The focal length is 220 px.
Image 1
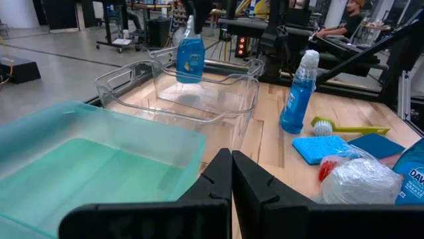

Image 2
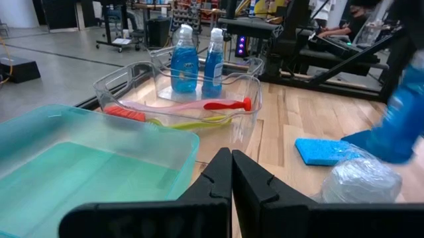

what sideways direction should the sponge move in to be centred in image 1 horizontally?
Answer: Left.
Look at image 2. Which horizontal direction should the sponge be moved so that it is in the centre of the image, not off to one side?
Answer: Left.
